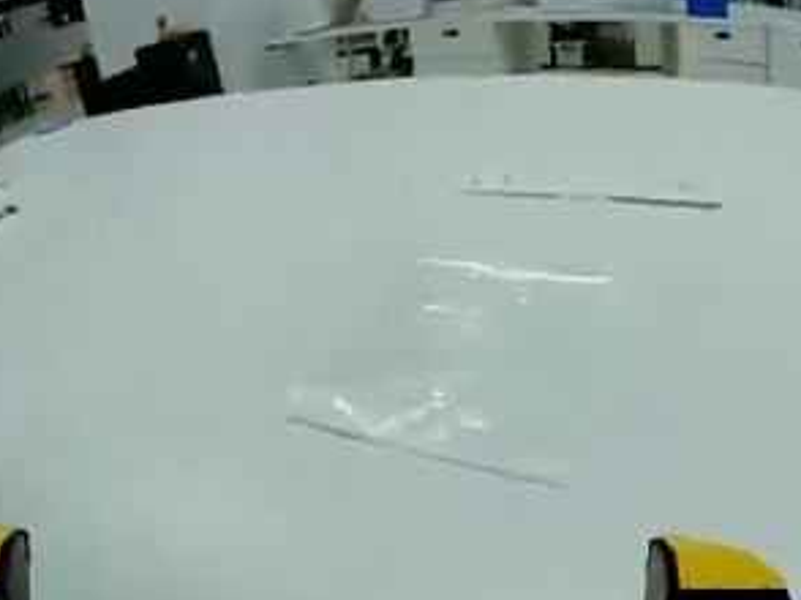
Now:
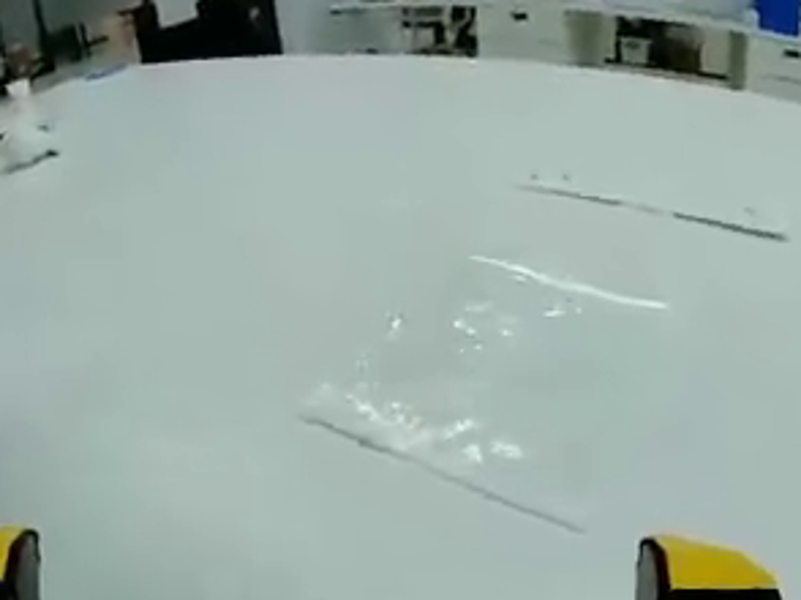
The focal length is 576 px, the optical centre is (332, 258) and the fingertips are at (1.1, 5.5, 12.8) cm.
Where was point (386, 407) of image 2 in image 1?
[358, 401]
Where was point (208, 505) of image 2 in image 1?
[200, 506]
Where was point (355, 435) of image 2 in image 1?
[332, 428]
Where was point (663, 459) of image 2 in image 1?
[628, 418]
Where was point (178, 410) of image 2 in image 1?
[161, 426]
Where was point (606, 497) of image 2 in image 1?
[578, 456]
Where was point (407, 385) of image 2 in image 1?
[375, 381]
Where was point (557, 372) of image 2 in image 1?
[516, 352]
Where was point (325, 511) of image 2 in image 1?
[313, 498]
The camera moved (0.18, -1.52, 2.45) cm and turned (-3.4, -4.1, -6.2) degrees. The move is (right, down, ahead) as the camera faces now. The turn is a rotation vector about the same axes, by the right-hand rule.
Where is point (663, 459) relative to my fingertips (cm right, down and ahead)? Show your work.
In image 1: (628, 418)
Lens distortion: too large to triangulate
Depth by eye ≈ 25.5 cm
Right of the camera ≈ 17.5 cm
Down from the camera ≈ 10.6 cm
From the fingertips = (right, down, depth) − fingertips = (17.5, 10.6, 25.5) − (1.1, 5.5, 12.8) = (16.4, 5.1, 12.7) cm
Would closing now pinch that exact spot? no
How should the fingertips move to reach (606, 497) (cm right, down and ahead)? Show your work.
In image 1: (578, 456)
Lens distortion: too large to triangulate
Depth by eye ≈ 24.4 cm
Right of the camera ≈ 13.5 cm
Down from the camera ≈ 11.8 cm
From the fingertips = (right, down, depth) − fingertips = (13.5, 11.8, 24.4) − (1.1, 5.5, 12.8) = (12.4, 6.3, 11.6) cm
Would closing now pinch that exact spot? no
